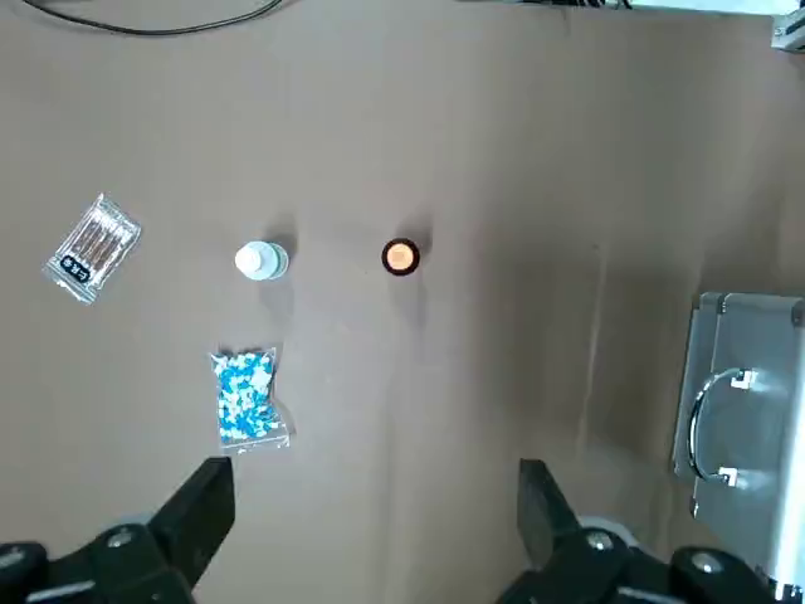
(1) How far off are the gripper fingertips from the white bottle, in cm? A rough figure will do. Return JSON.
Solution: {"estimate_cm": 44}
